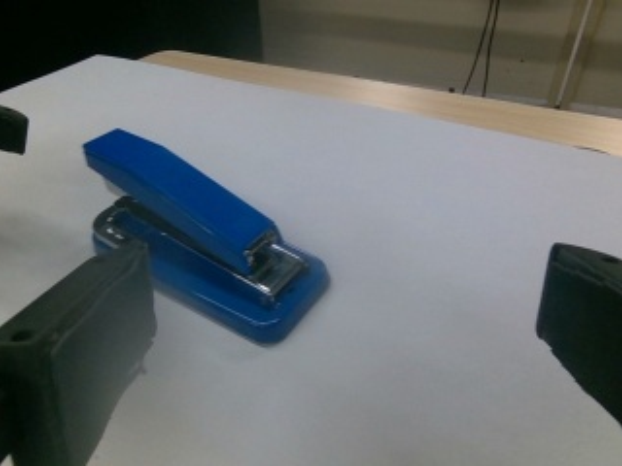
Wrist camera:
How far from the camera would you say the surface at (381, 39) is?
1. 2505 mm 2. 1393 mm
Answer: 2
please estimate depth for the surface at (368, 432)
1. 79 mm 2. 504 mm 3. 272 mm 4. 146 mm
Answer: 4
Which is closer: the surface at (65, 134), the surface at (133, 329)?
1. the surface at (65, 134) 2. the surface at (133, 329)
Answer: 2
Ranking the surface at (554, 399) and the surface at (310, 134) by distance from the camera, which comes out farther?
1. the surface at (554, 399) 2. the surface at (310, 134)
Answer: 2
Estimate how far from the lens the surface at (469, 61) is.
1. 3752 mm 2. 1298 mm 3. 764 mm 4. 2207 mm
Answer: 2
What's the 3D distance the surface at (310, 134) to the surface at (65, 134)?
1. 98 mm 2. 463 mm 3. 1008 mm 4. 213 mm
Answer: 4
